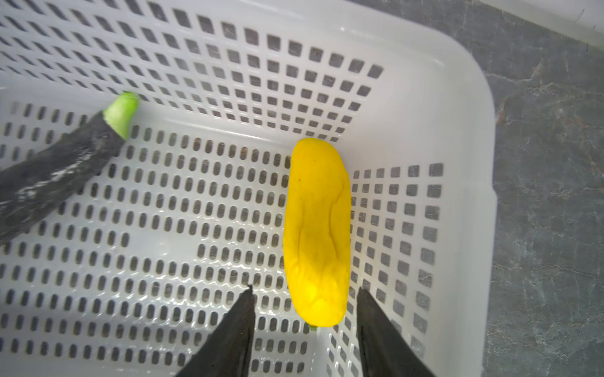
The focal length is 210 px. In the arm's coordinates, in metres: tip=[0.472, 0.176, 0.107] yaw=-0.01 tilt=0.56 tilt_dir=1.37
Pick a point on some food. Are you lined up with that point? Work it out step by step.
Food: at (317, 211)
Where the gripper would land: (295, 269)
Error right in the image: about 0.015 m
Error up in the image: about 0.035 m
Image right, in the arm's axes = (cos(yaw), sin(yaw)) = (cos(-0.01), sin(-0.01)) = (1.000, -0.010)
Image up, in the arm's axes = (-sin(yaw), cos(yaw)) = (0.010, 1.000)
Move = error right * image right + error up * image up = 0.015 * (1.000, -0.010) + 0.035 * (0.010, 1.000) = (0.015, 0.035) m
New position = tip + move = (0.472, 0.176) + (0.015, 0.035) = (0.487, 0.211) m
Length of the move = sqrt(0.015^2 + 0.035^2) = 0.038 m
Lined up (within 0.02 m)? 0.038 >= 0.02, so no
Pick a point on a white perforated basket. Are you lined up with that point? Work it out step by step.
White perforated basket: at (122, 279)
Where the gripper would land: (295, 269)
Error right in the image: about -0.133 m
Error up in the image: about -0.016 m
Image right, in the arm's axes = (cos(yaw), sin(yaw)) = (cos(-0.01), sin(-0.01)) = (1.000, -0.010)
Image up, in the arm's axes = (-sin(yaw), cos(yaw)) = (0.010, 1.000)
Move = error right * image right + error up * image up = -0.133 * (1.000, -0.010) + (-0.016) * (0.010, 1.000) = (-0.133, -0.015) m
New position = tip + move = (0.472, 0.176) + (-0.133, -0.015) = (0.339, 0.161) m
Length of the move = sqrt((-0.133)^2 + (-0.015)^2) = 0.134 m
Lined up (within 0.02 m)? 0.134 >= 0.02, so no
